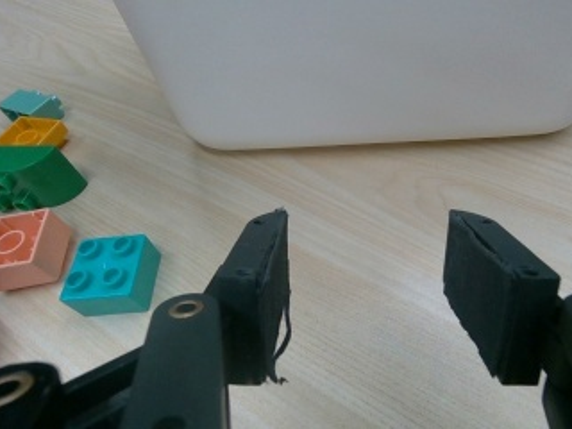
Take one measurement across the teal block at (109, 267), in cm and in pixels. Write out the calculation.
Real span ≈ 3.6 cm
Edges: (109, 236), (109, 313)
Span in the image = 313 - 236 = 77 px
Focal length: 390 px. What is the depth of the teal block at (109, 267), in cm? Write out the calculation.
Depth = focal length * real span / span in the image = 390 * 3.6 / 77 = 18.2 cm
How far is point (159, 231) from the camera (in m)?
0.208
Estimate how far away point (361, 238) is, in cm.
19.8
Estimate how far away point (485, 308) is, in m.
0.080
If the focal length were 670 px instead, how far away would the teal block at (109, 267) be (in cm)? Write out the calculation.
Depth = focal length * real span / span in the image = 670 * 3.6 / 77 = 31.3 cm
